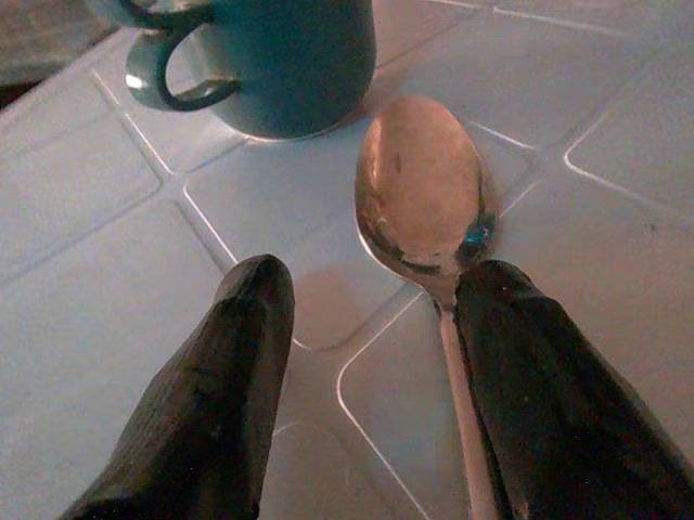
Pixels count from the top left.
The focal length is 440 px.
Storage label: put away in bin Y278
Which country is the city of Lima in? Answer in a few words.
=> Peru
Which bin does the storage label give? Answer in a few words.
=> Bin Y278
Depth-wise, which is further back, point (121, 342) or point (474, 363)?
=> point (121, 342)
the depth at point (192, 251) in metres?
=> 0.142
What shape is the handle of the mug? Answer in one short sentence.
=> The handle is a curved loop.
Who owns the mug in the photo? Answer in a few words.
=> Can't tell from the photo.
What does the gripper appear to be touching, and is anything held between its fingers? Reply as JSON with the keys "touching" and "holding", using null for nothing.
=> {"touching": "spoon", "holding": null}
